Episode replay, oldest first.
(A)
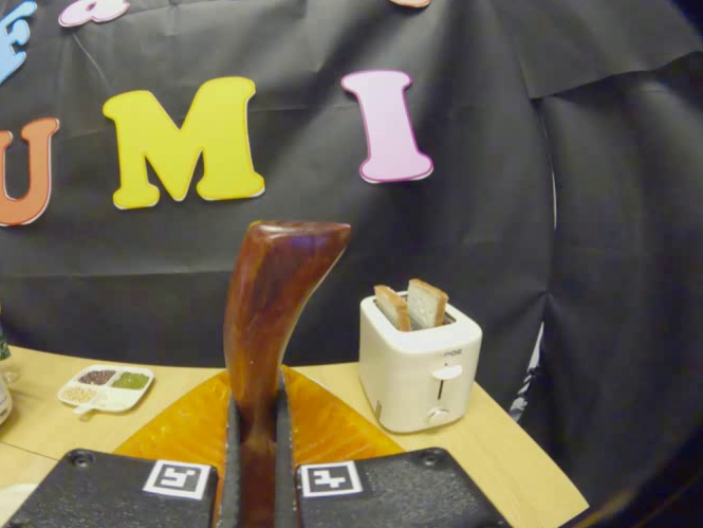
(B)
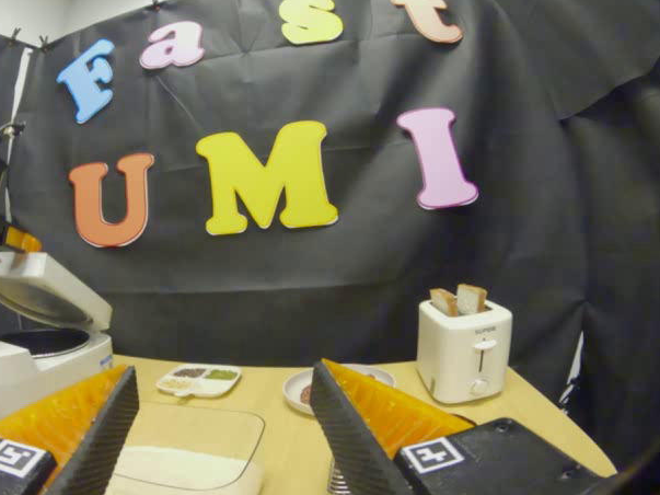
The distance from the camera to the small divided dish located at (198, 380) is 647 mm.
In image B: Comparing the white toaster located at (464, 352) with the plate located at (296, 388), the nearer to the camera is the white toaster.
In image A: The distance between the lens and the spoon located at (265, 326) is 94 mm.
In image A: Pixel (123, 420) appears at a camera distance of 386 mm.
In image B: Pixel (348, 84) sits 916 mm from the camera.
